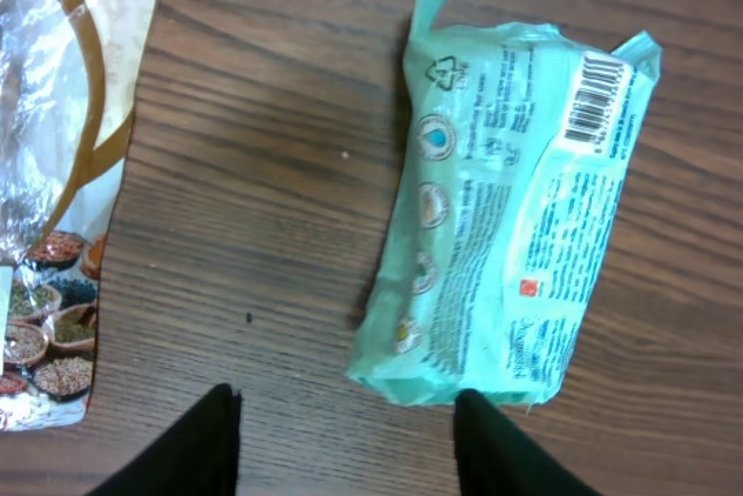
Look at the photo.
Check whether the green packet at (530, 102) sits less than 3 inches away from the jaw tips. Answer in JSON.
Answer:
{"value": false}
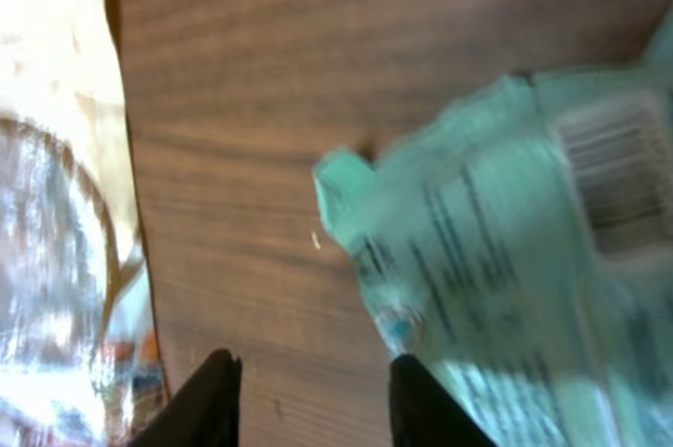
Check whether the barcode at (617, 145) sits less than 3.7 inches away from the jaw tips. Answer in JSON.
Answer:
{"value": true}
